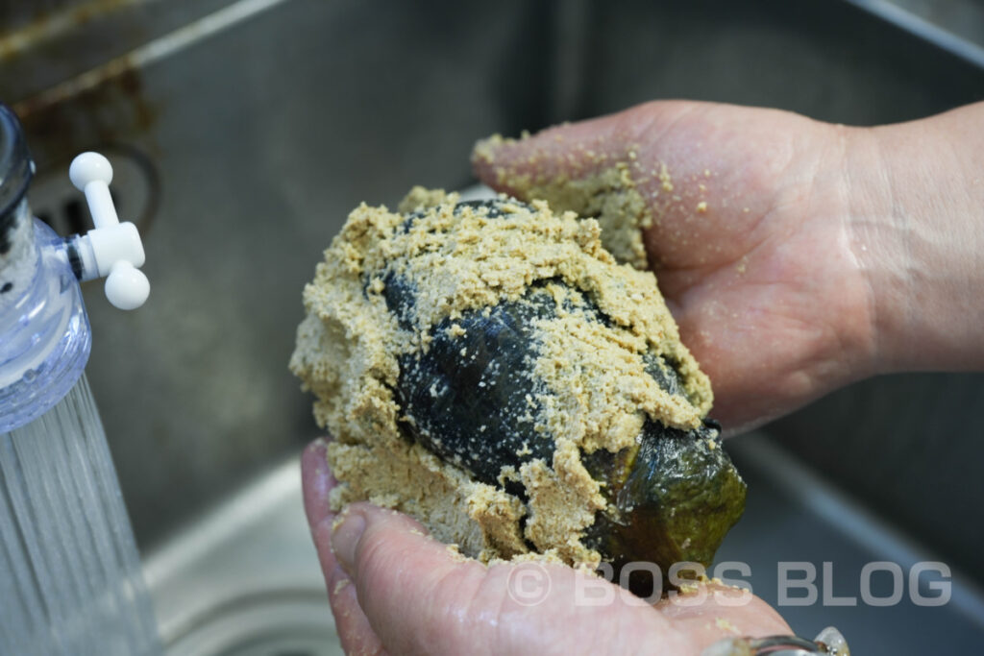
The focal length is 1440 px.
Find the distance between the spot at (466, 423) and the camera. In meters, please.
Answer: 0.362 meters.
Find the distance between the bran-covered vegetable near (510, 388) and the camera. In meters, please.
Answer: 0.357 meters.
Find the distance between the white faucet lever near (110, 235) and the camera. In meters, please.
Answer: 0.330 meters.
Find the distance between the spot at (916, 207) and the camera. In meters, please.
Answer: 0.436 meters.
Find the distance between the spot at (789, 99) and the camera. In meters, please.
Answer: 0.523 meters.
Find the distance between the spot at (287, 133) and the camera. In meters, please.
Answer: 0.514 meters.
